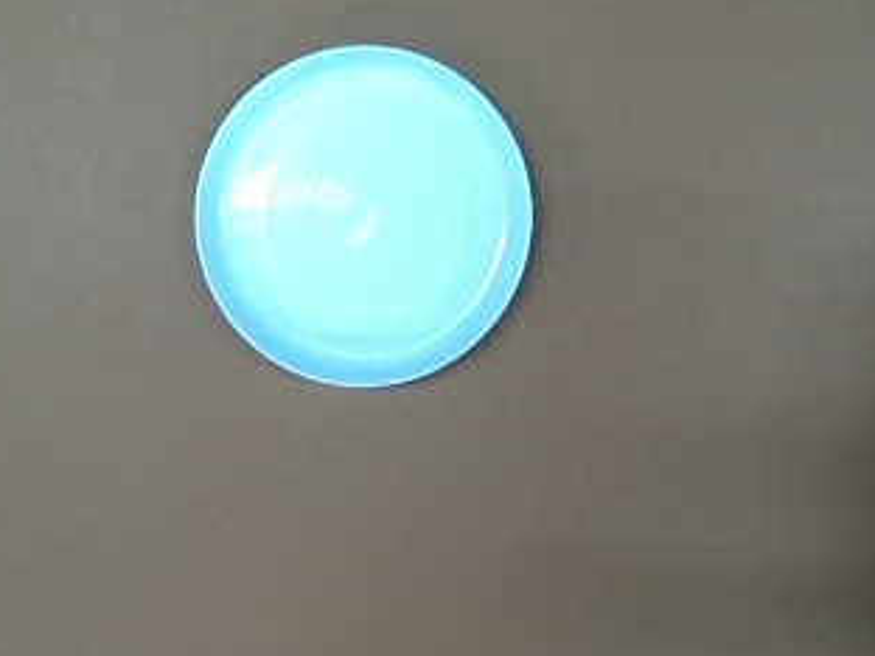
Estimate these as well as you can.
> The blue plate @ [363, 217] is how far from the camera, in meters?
~0.609 meters
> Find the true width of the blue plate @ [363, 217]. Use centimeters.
~18.4 centimeters
